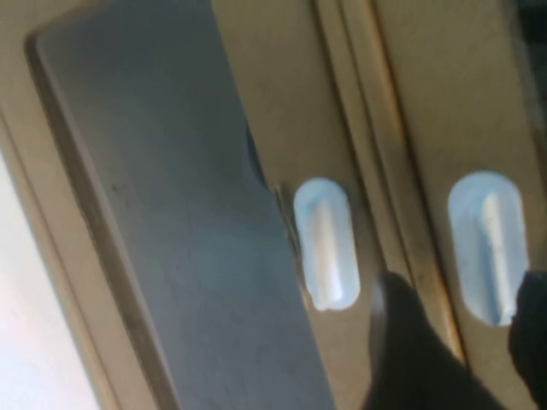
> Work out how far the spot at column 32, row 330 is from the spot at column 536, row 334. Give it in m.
They're about 0.175 meters apart.
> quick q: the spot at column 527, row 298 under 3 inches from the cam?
no
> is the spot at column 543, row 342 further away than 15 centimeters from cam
no
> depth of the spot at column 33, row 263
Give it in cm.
20.7 centimeters, roughly.
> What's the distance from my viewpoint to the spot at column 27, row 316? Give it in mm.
Approximately 200 millimeters.
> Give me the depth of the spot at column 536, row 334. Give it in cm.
About 10.7 centimeters from the camera.
